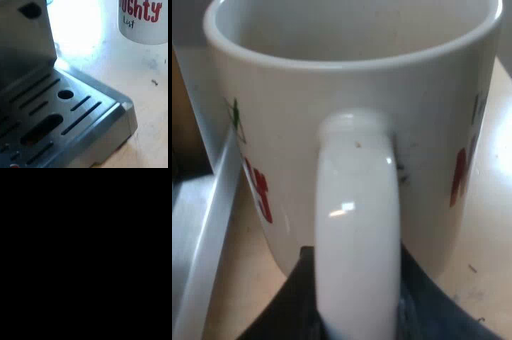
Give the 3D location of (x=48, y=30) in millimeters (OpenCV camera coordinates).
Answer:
(-41, -62, 470)

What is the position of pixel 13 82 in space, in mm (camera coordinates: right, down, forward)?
(-80, -1, 462)

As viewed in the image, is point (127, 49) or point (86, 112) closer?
point (86, 112)

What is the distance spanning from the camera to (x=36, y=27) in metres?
0.45

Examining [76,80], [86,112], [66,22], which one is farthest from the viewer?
[66,22]

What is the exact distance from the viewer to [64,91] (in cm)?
46.0

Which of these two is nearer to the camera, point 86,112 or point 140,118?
point 86,112

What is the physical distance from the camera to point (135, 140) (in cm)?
47.5

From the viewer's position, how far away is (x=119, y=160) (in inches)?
17.76

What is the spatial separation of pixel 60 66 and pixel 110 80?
0.10 m

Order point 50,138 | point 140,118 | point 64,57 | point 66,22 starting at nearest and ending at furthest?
1. point 50,138
2. point 140,118
3. point 64,57
4. point 66,22

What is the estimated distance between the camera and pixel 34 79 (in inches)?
18.64

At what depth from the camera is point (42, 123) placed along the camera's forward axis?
42.0 centimetres

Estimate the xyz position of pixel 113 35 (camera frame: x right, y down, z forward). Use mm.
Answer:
(48, -79, 652)

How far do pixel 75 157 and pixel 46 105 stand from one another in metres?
0.08

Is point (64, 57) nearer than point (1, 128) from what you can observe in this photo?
No

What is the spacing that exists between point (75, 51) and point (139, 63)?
101 mm

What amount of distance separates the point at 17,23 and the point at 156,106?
214 mm

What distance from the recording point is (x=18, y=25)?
1.398 ft

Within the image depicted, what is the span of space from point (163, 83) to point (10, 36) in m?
0.24

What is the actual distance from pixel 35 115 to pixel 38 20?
0.347 ft

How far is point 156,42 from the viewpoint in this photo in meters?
0.47

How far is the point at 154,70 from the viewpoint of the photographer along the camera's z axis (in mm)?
583
